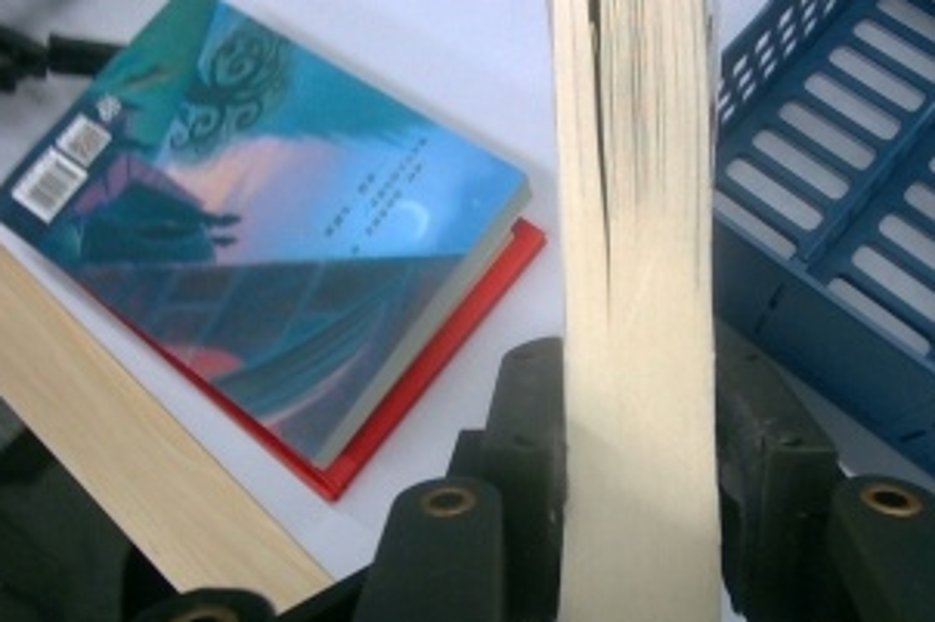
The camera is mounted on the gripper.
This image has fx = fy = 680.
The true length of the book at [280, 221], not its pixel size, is 24.7 centimetres.
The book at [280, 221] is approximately 16.9 centimetres in width.
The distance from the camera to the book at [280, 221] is 33.4 centimetres.
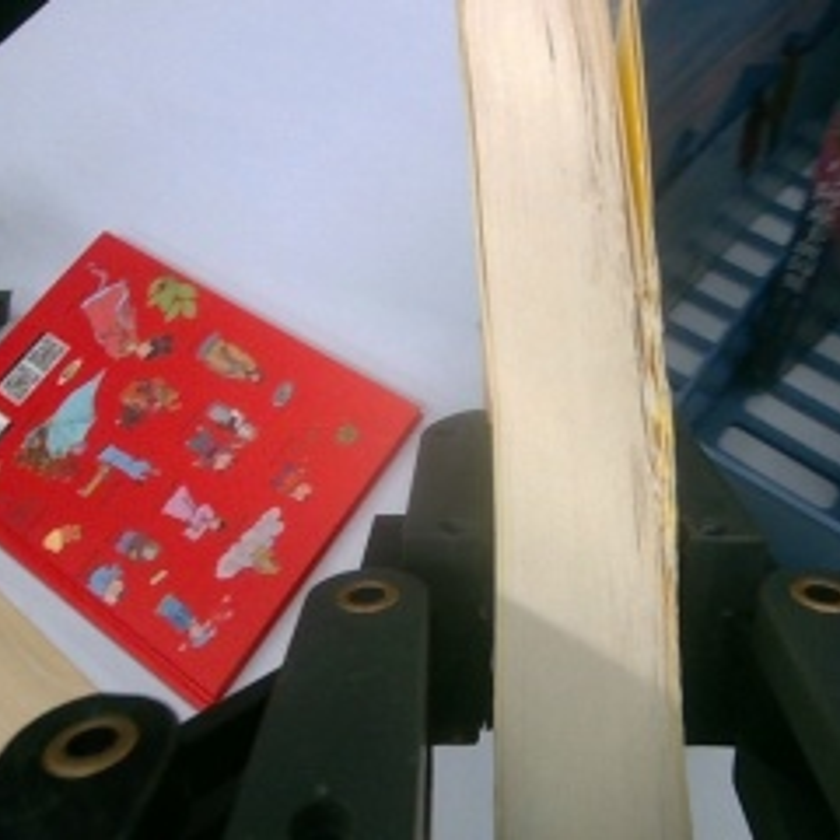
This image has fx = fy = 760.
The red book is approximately 17.2 centimetres in width.
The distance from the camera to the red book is 40.0 centimetres.
